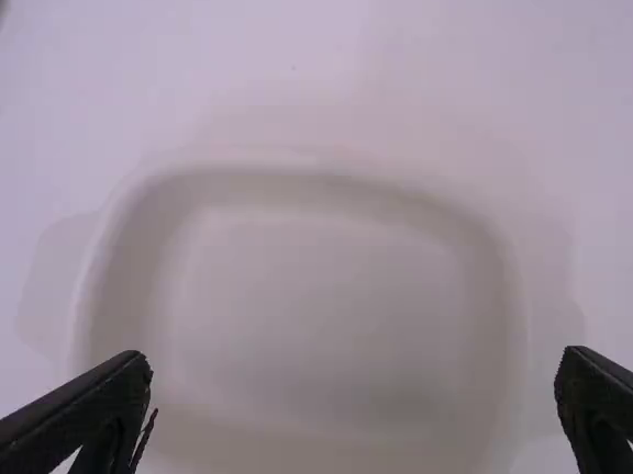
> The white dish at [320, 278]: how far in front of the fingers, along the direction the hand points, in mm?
114 millimeters
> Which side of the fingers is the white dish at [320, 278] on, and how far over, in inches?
0.7 inches to the left
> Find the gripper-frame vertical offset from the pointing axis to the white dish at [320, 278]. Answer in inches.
2.0 inches down
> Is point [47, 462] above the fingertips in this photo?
no
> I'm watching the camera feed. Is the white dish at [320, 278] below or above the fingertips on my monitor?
above
